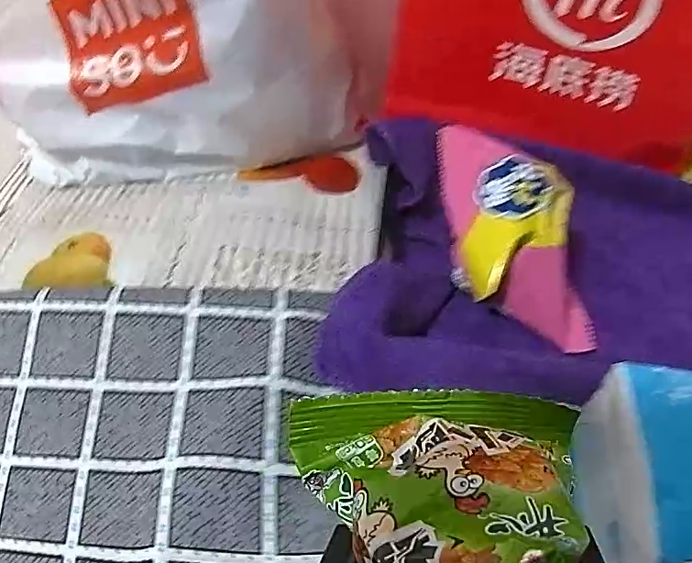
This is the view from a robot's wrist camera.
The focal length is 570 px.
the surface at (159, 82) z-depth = 0.31 m
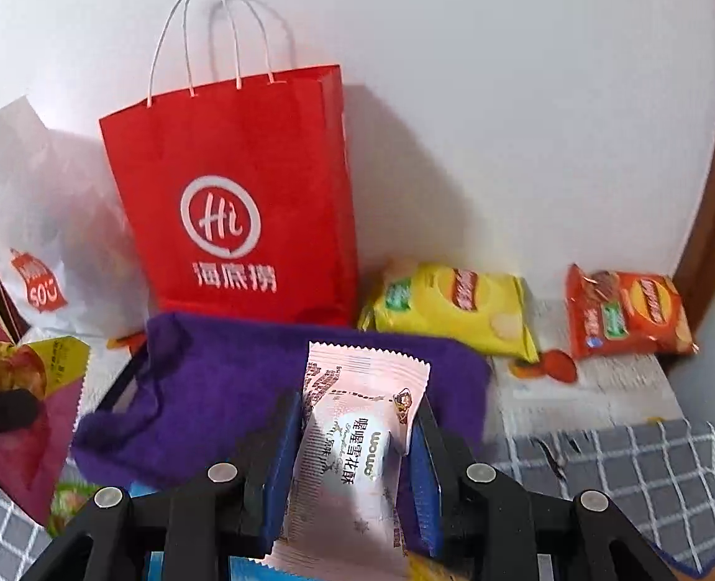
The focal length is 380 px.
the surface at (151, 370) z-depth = 0.36 m
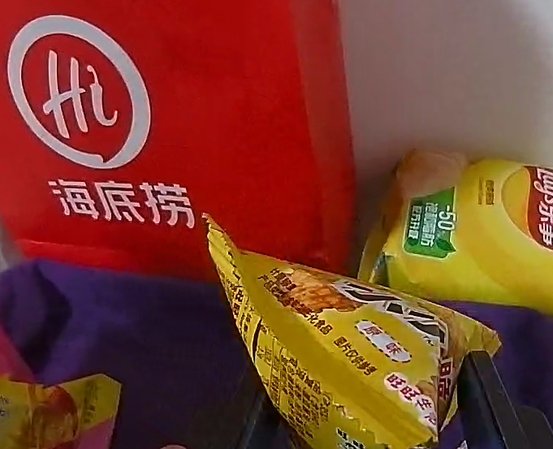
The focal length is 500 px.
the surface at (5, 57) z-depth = 0.21 m
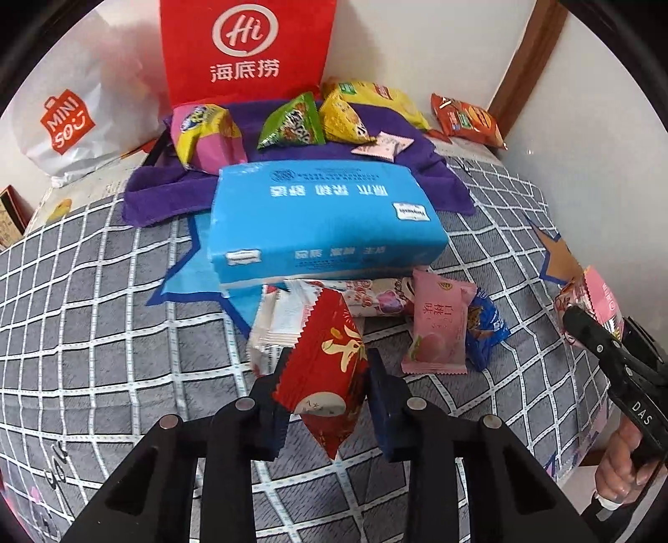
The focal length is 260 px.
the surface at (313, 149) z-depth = 0.27 m
